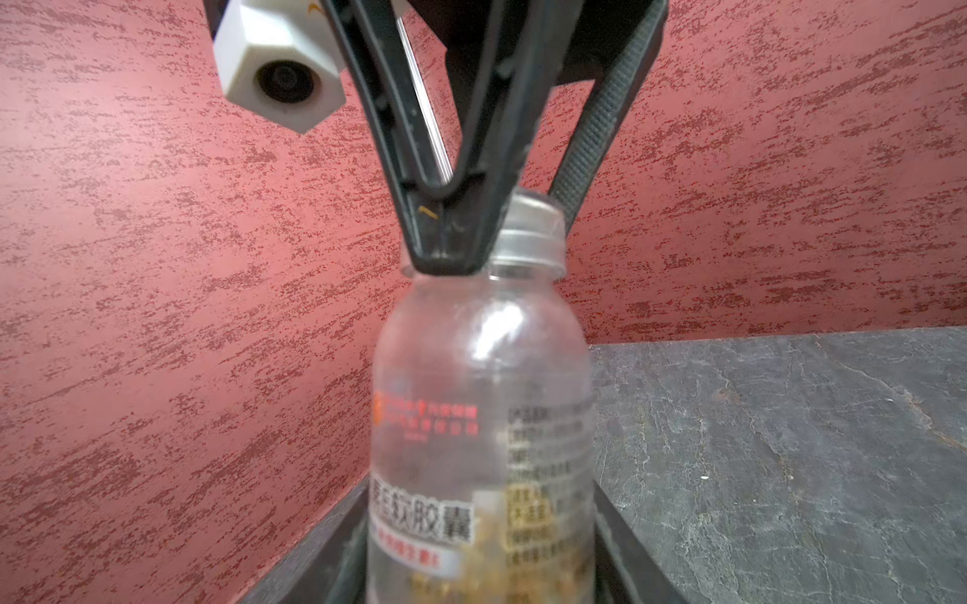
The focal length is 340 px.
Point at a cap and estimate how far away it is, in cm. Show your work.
Position in the image: (532, 233)
Opposite edges: (527, 265), (542, 194)
Apparent span = sqrt((542 - 527)**2 + (265 - 194)**2) = 73 px
Physical span ~ 1.5 cm
Distance from the camera = focal length * physical span / apparent span = 340 * 1.5 / 73 = 7.0 cm
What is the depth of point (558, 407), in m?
0.064
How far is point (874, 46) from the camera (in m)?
0.389
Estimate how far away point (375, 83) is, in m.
0.065
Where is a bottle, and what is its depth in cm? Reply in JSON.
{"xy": [481, 481], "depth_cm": 5.7}
